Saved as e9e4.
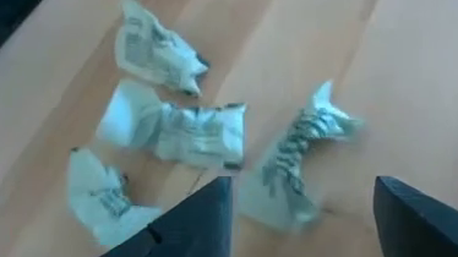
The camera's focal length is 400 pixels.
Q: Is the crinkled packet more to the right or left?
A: Left.
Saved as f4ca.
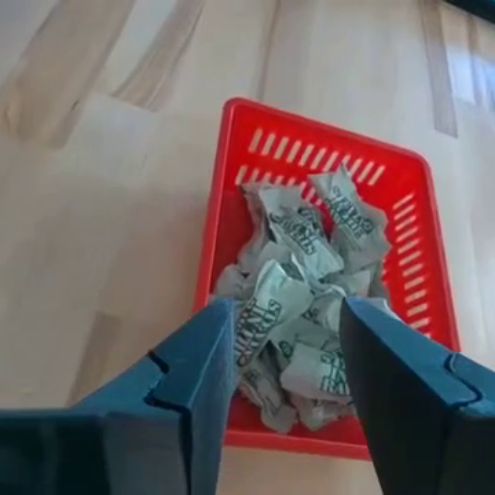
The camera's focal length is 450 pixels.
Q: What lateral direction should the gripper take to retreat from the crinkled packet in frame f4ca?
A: Left.
